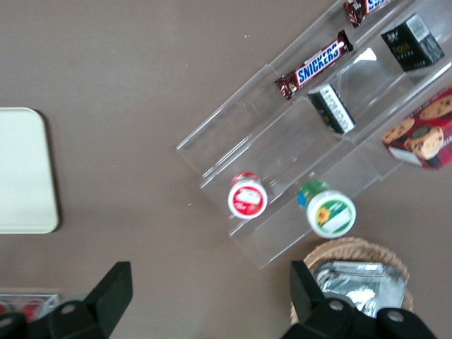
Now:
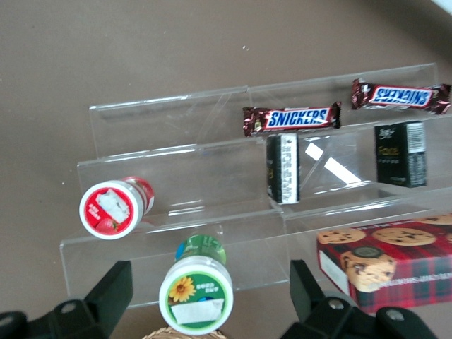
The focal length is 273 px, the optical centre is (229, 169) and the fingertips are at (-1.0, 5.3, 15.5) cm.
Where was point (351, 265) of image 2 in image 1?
[413, 147]
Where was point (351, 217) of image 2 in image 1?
[399, 113]
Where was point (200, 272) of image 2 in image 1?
[327, 201]
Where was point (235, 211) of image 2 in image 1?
[316, 156]
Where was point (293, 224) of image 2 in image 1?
[360, 141]
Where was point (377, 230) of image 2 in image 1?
[421, 112]
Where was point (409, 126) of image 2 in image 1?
[409, 22]
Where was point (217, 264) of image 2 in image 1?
[333, 191]
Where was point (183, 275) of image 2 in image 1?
[318, 208]
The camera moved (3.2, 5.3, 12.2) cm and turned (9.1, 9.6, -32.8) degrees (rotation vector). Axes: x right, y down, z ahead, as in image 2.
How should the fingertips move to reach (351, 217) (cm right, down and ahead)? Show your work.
In image 1: (399, 113)
Lens distortion: small
Without the rotation = (399, 113) rotated by (-9.1, -9.6, 32.8) degrees = (335, 238)
Disparity in y = 238 - 217 = 21 px
Pixels from centre = 238 - 169 = 69 px
Depth = (focal length * move down - pixels from centre * move ahead) / disparity = (273 * 5.3 - 69 * 12.2) / 21 = (1446.9 - 841.8) / 21 = 605.1 / 21 = 28.8 cm
Right of the camera = (x - centre x) * depth / focal length = (351 - 229) * 28.8 / 273 = 12.9 cm
Down from the camera = (y - centre y) * depth / focal length = (217 - 169) * 28.8 / 273 = 5.1 cm
Offset = (right, down, depth) - fingertips = (12.9, 5.1, 28.8) - (-1.0, 5.3, 15.5) = (13.9, -0.2, 13.3) cm
Would the fingertips close on that exact spot? no
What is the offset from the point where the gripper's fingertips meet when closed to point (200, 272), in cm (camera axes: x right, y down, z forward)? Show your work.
In image 1: (327, 201)
Lens distortion: small
Without the rotation = (327, 201) rotated by (-9.1, -9.6, 32.8) degrees = (239, 278)
Disparity in x = 239 - 200 = 39 px
Pixels from centre = 239 - 229 = 10 px
Depth = (focal length * move right - pixels from centre * move ahead) / disparity = (273 * 3.2 - 10 * 12.2) / 39 = (873.6 - 122) / 39 = 751.6 / 39 = 19.3 cm
Right of the camera = (x - centre x) * depth / focal length = (200 - 229) * 19.3 / 273 = -2.1 cm
Down from the camera = (y - centre y) * depth / focal length = (272 - 169) * 19.3 / 273 = 7.3 cm
Offset = (right, down, depth) - fingertips = (-2.1, 7.3, 19.3) - (-1.0, 5.3, 15.5) = (-1.1, 2.0, 3.8) cm
Would the fingertips close on that exact spot? no
